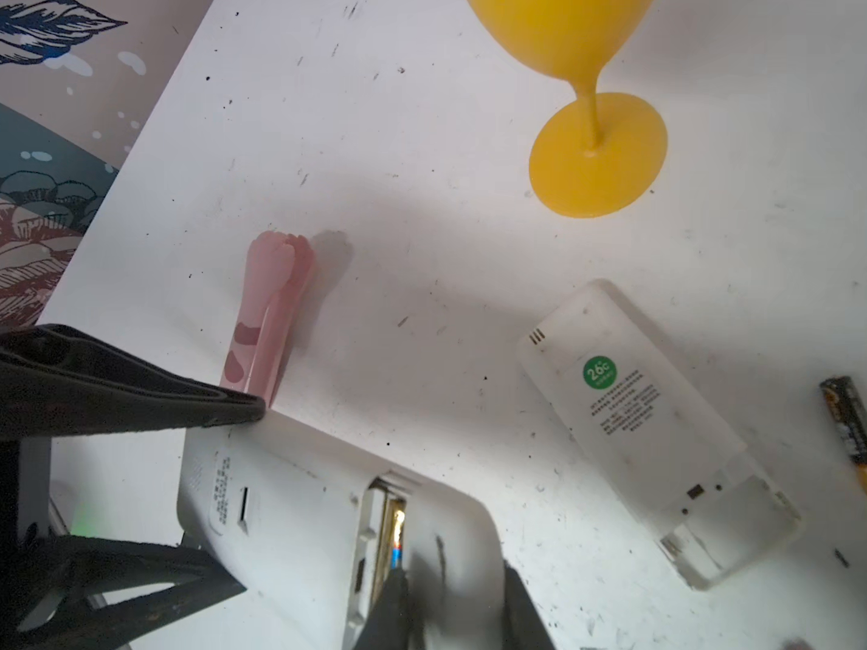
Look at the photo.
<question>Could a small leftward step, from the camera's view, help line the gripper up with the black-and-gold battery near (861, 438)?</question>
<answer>no</answer>
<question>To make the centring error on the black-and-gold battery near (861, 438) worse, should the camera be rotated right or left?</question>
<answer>left</answer>
